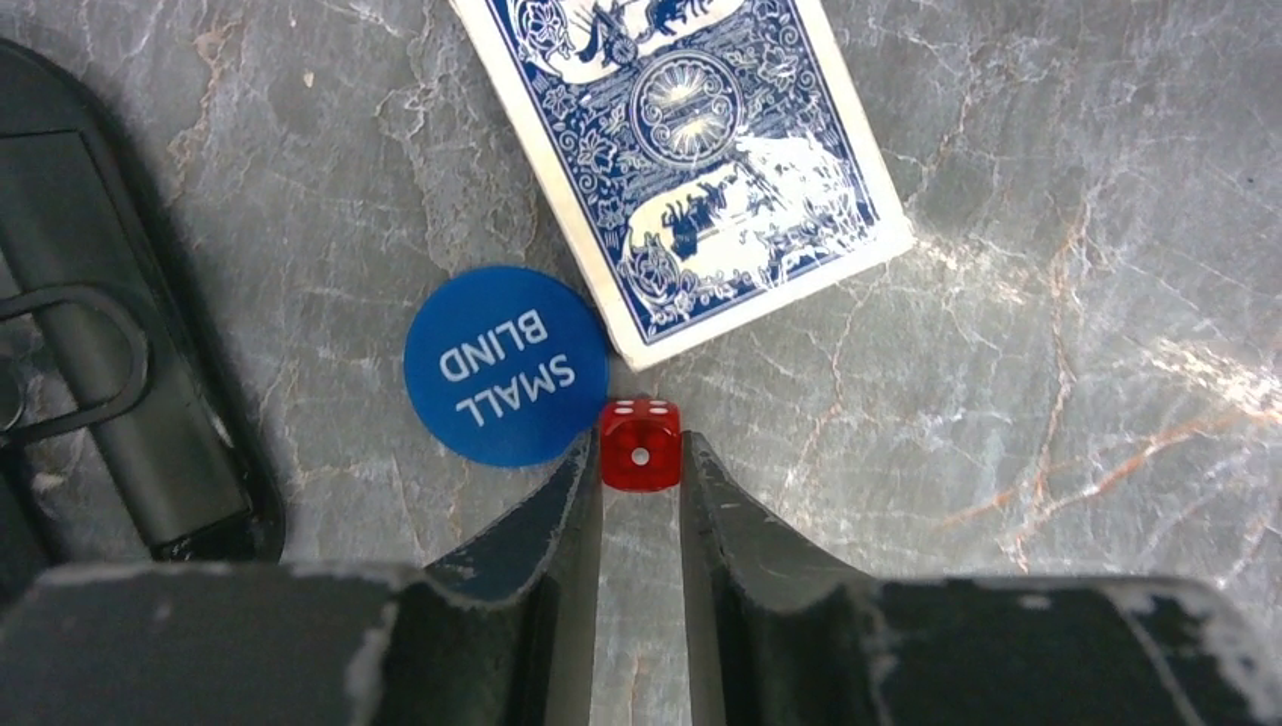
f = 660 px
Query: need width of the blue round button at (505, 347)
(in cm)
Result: 5 cm or so.
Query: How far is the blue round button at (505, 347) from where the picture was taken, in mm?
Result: It's 153 mm away.
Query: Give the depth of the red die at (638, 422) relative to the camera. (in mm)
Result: About 144 mm from the camera.
